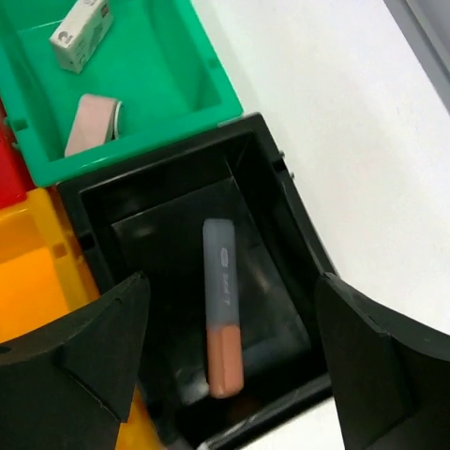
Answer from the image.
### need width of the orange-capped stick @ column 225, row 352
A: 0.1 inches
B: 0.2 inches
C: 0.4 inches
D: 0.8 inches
D

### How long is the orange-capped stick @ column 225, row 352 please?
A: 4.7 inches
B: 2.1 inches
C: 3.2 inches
A

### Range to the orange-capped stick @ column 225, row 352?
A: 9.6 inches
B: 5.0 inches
A

